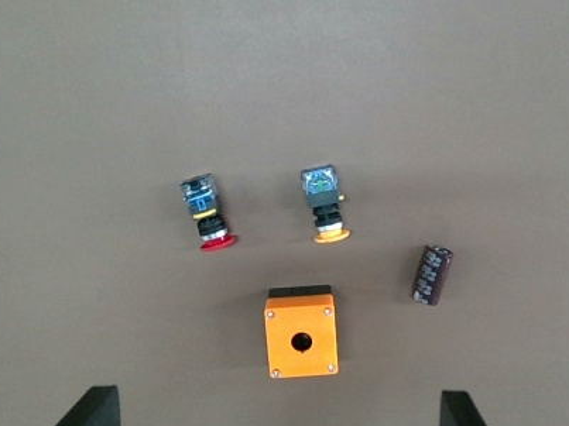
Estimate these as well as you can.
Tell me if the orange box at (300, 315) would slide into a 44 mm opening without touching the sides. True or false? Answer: False
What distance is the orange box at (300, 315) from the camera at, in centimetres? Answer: It's about 56.1 cm away.
